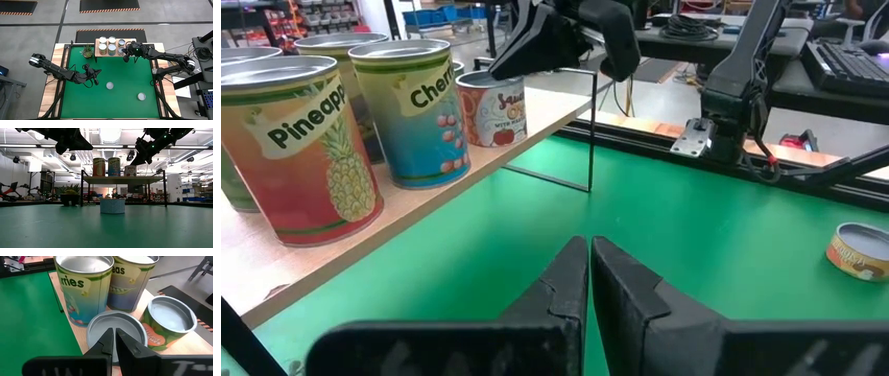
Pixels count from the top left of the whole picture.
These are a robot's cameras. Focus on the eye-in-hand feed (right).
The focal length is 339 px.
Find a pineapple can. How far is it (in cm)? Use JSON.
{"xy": [315, 146], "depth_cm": 18.3}
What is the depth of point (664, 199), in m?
0.507
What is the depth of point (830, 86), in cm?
74.7
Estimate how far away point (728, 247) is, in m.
0.418
